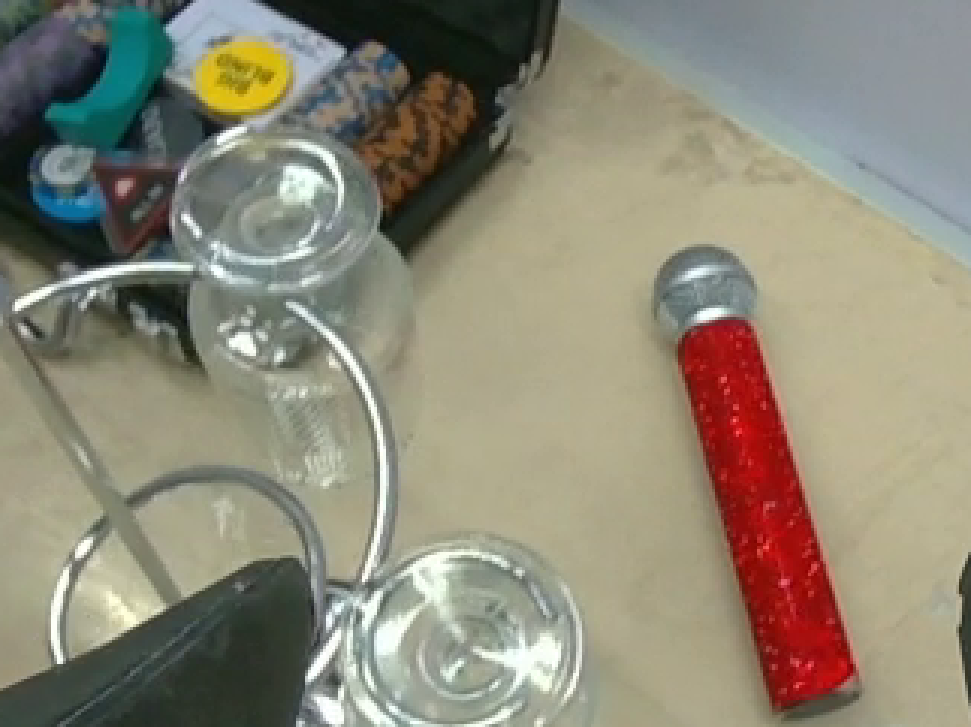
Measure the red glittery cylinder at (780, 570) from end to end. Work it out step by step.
True size ≈ 18.4 cm
Edges: (710, 324), (820, 710)
Size in the image = √((820 - 710)² + (710 - 324)²) = 401 px
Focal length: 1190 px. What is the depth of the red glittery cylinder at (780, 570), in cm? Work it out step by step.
Depth = focal length · true size / size in the image = 1190 · 18.4 / 401 = 54.6 cm
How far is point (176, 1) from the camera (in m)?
0.646
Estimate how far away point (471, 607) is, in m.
0.276
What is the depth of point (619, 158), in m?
0.658
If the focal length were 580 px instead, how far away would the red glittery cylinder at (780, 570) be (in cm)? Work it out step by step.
Depth = focal length · true size / size in the image = 580 · 18.4 / 401 = 26.6 cm
